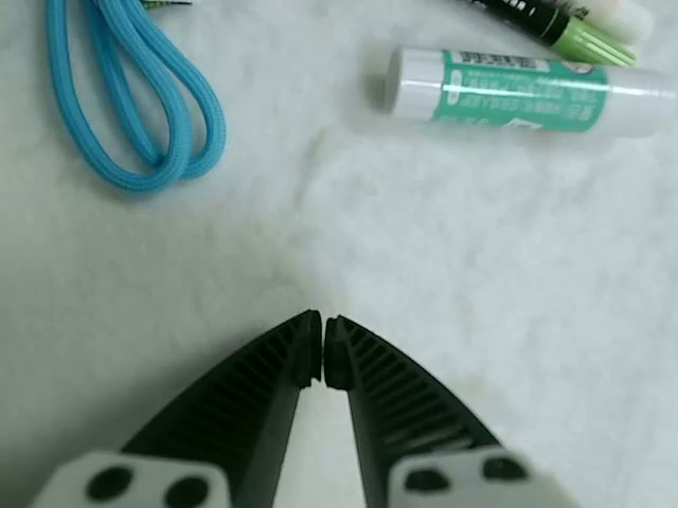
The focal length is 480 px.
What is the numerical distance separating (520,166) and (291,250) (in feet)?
0.270

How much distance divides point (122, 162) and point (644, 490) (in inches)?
7.66

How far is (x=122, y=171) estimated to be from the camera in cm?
13.5

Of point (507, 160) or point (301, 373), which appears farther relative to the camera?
point (507, 160)

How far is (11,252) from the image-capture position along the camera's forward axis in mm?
136

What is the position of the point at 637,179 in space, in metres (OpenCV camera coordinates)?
(0.100, -0.026, 0.167)

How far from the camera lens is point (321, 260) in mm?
149

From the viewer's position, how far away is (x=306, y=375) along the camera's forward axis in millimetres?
121

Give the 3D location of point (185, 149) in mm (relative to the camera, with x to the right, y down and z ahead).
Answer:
(-47, -30, 135)

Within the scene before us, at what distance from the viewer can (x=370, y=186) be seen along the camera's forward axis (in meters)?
0.153

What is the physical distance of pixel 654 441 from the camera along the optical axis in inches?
6.26

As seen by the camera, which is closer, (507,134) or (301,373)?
(301,373)

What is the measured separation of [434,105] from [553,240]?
0.202ft

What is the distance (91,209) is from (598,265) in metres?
0.162

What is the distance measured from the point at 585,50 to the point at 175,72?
133 millimetres

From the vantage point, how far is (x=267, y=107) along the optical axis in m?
0.150

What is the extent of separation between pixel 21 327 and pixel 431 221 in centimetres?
12.5

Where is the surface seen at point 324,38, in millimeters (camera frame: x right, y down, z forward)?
(-9, -70, 156)

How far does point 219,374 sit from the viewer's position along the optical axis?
10.7 cm

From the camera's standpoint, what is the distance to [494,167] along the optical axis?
161 mm
